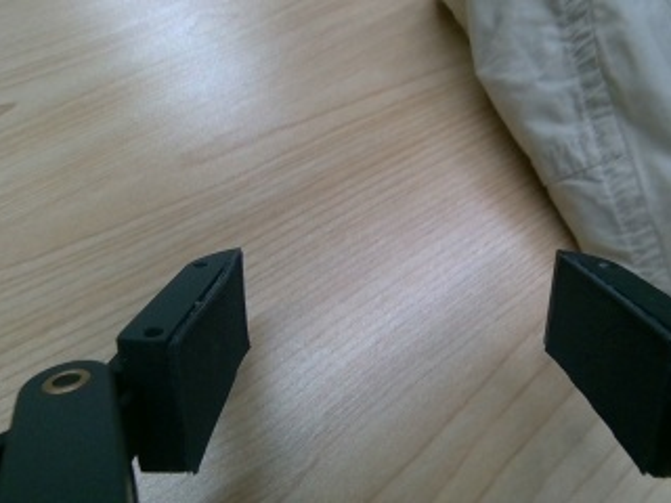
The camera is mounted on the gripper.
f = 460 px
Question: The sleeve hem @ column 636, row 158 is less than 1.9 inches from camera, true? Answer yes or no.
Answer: No.

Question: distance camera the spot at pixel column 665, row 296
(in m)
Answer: 0.072 metres.

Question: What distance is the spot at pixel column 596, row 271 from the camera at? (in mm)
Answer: 81 millimetres.

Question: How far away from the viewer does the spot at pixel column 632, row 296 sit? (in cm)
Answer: 7.2 centimetres.

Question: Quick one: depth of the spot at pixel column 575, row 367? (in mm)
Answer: 84 millimetres.

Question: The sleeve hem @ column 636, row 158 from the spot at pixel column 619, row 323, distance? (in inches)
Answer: 2.2 inches.

